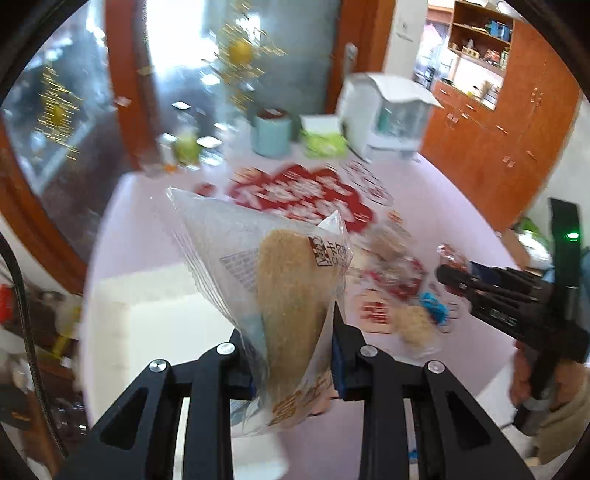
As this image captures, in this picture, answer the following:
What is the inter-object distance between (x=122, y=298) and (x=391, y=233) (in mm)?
525

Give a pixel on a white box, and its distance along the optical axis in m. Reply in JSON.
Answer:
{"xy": [155, 307], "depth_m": 0.338}

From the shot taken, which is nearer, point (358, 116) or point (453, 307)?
point (453, 307)

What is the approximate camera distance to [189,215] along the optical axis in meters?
0.07

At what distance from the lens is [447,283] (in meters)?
0.18

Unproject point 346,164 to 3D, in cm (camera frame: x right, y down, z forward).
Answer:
(16.3, -26.3, 65.4)

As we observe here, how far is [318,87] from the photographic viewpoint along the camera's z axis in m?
0.61

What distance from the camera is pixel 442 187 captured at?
0.65 meters

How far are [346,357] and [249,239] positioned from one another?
0.06 meters

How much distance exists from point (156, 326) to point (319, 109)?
78.5 cm

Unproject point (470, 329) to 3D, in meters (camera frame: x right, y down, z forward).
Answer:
(0.373, 0.166, 0.347)

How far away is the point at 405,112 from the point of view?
551mm

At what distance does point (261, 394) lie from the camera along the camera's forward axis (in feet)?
0.24

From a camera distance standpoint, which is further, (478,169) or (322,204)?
(478,169)

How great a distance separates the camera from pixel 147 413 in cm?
4.2

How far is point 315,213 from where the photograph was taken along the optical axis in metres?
0.51

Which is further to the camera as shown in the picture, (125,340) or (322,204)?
(322,204)

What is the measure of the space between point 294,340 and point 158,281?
317 mm
